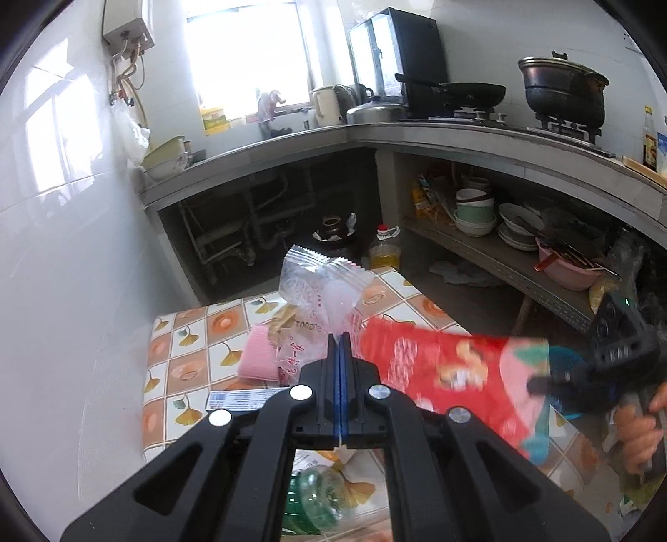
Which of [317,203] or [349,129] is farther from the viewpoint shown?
[317,203]

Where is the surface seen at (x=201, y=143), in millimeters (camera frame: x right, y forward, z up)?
(-741, 1152, 775)

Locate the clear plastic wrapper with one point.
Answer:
(321, 292)

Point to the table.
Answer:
(188, 346)

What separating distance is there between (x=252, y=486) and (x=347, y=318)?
8.9 cm

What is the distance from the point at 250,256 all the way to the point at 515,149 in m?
1.368

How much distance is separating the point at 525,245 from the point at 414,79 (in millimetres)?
647

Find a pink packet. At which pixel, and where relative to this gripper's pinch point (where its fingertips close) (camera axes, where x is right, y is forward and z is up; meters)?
(257, 355), offset (-0.117, 0.239, -0.078)

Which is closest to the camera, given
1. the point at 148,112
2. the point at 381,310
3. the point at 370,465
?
the point at 370,465

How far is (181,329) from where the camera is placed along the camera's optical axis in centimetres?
48.7

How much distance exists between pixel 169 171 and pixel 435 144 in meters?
0.936

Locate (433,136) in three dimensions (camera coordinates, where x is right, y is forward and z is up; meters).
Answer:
(0.289, 0.617, 0.417)

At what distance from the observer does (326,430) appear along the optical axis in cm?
6.5

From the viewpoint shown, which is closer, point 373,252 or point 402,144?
point 402,144

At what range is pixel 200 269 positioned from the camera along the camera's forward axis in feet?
4.324

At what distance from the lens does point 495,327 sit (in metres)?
0.884

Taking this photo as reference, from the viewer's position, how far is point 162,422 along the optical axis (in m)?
0.293

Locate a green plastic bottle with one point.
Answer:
[321, 507]

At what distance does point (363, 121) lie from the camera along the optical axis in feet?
2.853

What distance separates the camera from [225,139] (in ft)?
3.978

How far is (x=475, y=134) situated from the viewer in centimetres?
49.1

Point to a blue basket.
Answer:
(567, 367)

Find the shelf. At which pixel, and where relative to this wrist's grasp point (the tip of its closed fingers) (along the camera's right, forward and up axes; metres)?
[500,261], offset (0.518, 0.542, 0.097)
